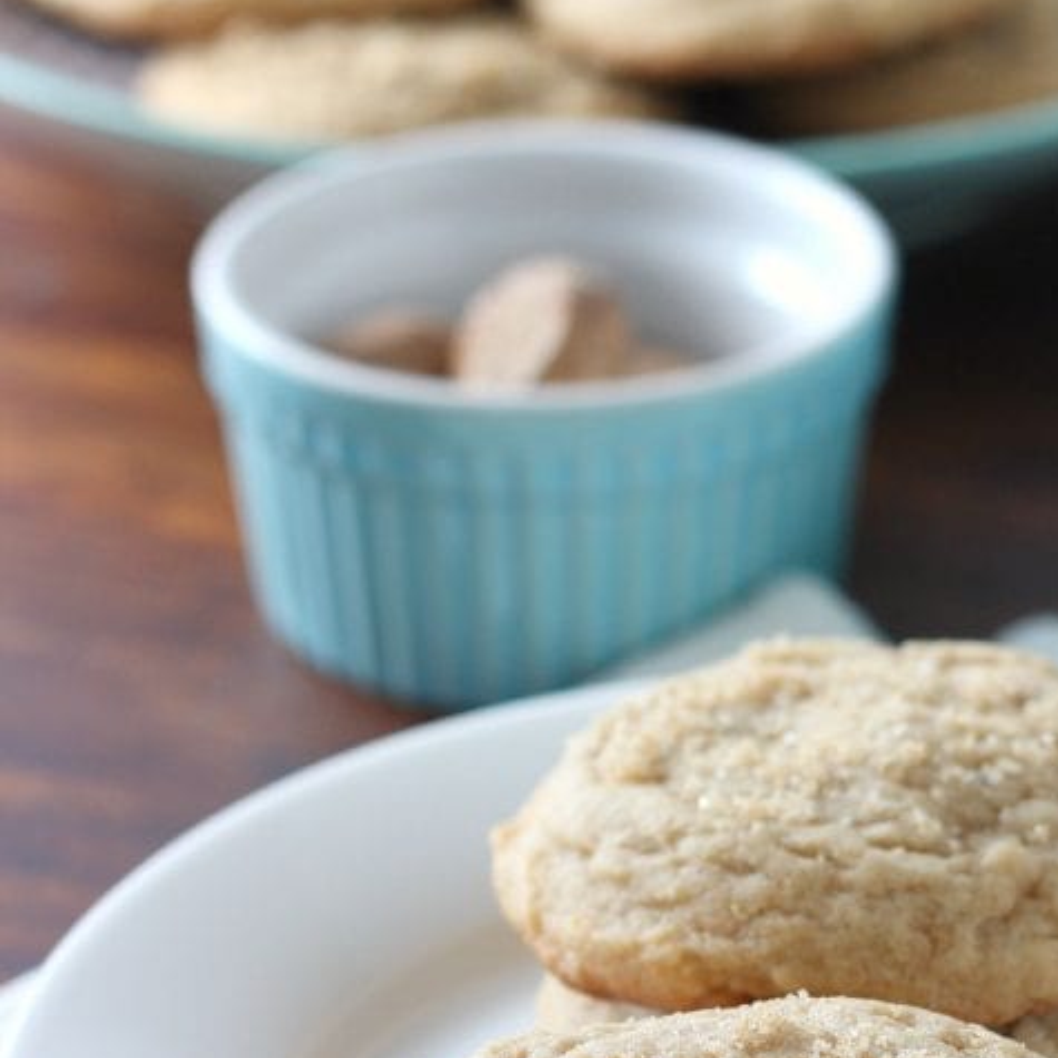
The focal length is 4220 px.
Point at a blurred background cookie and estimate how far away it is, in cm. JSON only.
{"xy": [375, 79], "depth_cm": 60.6}
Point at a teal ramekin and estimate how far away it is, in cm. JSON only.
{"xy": [542, 473], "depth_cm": 52.7}
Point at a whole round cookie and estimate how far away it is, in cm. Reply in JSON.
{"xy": [856, 834], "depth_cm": 41.5}
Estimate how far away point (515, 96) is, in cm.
61.2
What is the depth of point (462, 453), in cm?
52.5
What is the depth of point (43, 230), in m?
0.668
